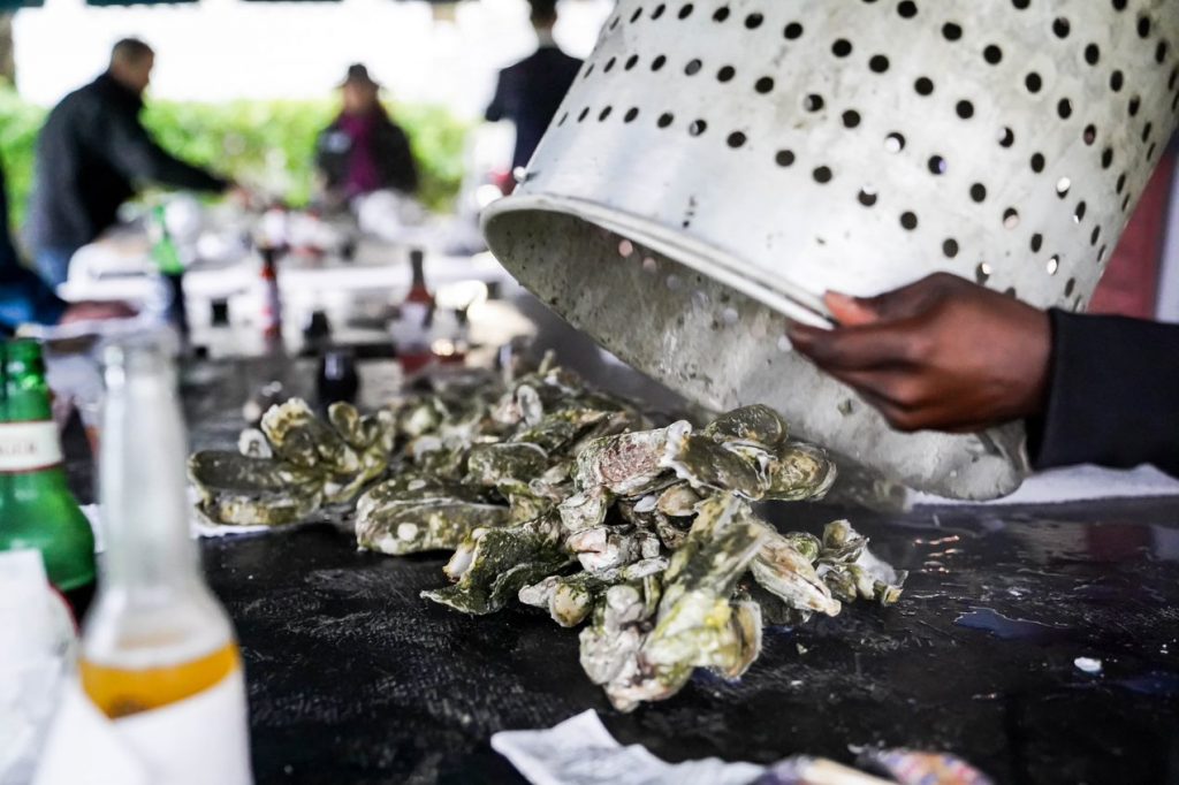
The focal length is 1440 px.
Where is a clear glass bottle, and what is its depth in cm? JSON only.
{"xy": [157, 578], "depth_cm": 62.0}
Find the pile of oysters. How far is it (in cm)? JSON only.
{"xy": [572, 517], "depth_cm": 92.8}
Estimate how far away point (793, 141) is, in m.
0.849
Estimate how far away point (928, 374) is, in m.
0.807
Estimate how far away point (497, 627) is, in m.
0.904
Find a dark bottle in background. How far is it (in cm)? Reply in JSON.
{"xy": [415, 318], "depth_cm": 204.7}
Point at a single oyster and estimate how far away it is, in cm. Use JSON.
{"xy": [705, 595], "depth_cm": 78.3}
